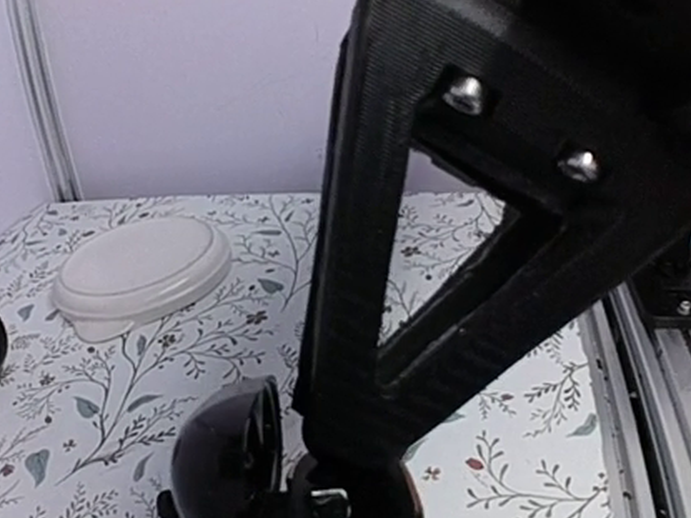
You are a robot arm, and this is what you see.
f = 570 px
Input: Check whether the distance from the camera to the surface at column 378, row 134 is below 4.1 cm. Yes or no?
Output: no
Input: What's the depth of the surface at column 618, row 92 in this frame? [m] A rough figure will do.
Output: 0.07 m
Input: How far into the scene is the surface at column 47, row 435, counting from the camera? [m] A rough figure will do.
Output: 0.35 m
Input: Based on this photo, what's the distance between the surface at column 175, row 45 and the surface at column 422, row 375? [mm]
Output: 699 mm
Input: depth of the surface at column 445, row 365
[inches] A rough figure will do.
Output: 4 in
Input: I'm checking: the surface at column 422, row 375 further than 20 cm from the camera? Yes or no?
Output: no
